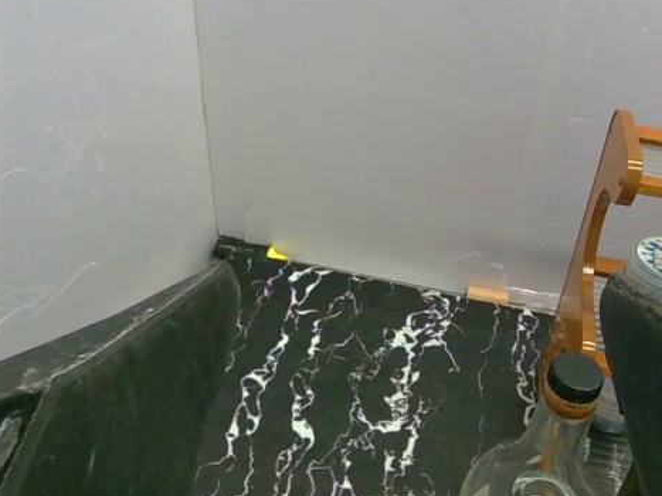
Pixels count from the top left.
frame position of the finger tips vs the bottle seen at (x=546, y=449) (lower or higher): higher
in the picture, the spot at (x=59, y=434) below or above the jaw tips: below
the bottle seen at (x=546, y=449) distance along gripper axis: 3 centimeters
